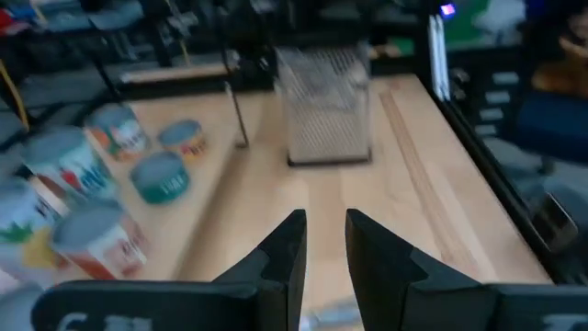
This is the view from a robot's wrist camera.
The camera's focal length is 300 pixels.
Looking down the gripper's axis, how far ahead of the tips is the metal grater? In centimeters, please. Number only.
29.2

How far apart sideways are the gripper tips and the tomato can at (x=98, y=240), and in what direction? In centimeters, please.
left 18.1

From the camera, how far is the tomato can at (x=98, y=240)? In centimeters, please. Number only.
25.3

